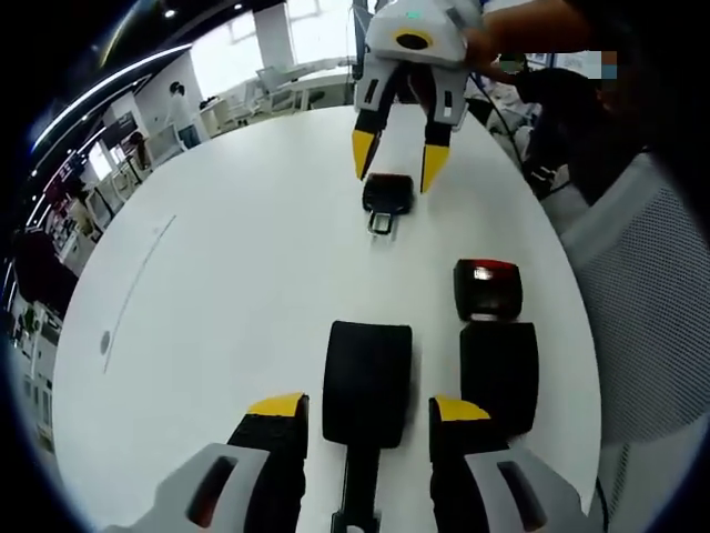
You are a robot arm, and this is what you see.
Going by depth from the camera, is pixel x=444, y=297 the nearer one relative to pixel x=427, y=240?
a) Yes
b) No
a
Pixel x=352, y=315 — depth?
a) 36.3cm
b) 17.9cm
b
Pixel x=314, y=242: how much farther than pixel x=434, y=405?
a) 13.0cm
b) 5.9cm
a
